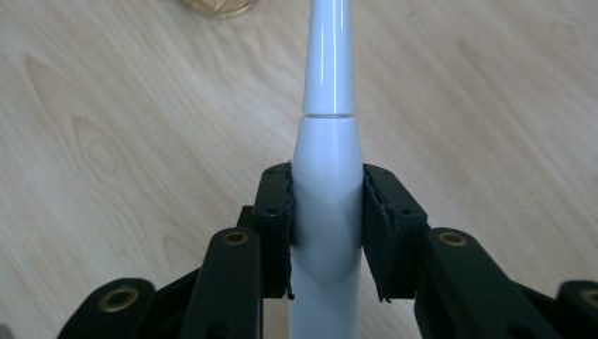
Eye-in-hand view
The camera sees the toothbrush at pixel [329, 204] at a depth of 0.090 metres.
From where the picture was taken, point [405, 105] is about 0.193 metres away.
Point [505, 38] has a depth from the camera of 0.198 metres.
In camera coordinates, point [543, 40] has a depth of 0.198 metres.
